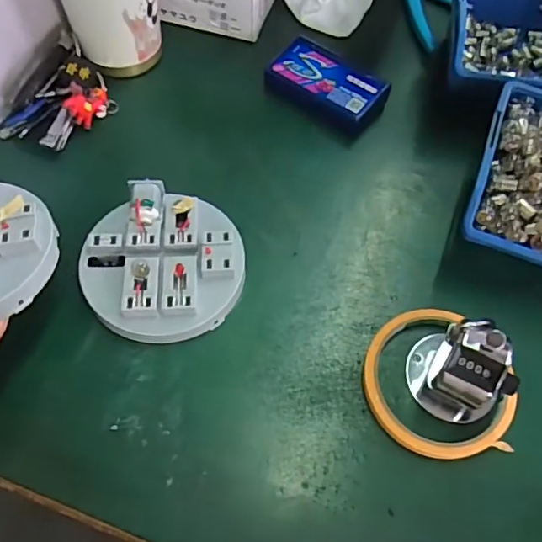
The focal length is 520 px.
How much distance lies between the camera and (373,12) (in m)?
0.482

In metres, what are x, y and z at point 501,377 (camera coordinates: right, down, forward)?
(0.121, 0.056, 0.273)

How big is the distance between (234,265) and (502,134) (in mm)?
196

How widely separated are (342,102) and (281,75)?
0.055 meters

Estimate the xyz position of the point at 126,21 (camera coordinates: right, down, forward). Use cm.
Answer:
(-10.8, -18.6, 38.8)

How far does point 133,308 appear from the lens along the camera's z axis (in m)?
0.310

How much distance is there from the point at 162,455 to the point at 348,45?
38.0cm

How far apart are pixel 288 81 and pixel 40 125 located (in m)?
0.195

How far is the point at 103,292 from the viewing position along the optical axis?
32.4cm

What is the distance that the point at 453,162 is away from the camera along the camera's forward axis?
0.408m

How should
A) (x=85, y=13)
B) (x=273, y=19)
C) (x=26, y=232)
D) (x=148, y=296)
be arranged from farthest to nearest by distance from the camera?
1. (x=273, y=19)
2. (x=85, y=13)
3. (x=148, y=296)
4. (x=26, y=232)

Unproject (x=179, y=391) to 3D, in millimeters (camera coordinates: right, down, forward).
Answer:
(-55, 72, 310)

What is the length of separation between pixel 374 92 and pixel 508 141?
0.114 metres

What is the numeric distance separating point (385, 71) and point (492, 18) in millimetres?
102

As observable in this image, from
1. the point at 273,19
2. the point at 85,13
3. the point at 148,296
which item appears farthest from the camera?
the point at 273,19

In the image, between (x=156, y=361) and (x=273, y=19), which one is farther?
(x=273, y=19)

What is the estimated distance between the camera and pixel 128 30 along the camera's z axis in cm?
39.5

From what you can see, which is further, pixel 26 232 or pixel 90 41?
pixel 90 41

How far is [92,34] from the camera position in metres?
0.402

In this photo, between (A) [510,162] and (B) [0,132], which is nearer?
(A) [510,162]

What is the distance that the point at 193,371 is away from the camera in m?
0.316

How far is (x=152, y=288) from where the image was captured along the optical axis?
1.047ft

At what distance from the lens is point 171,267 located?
32.8cm
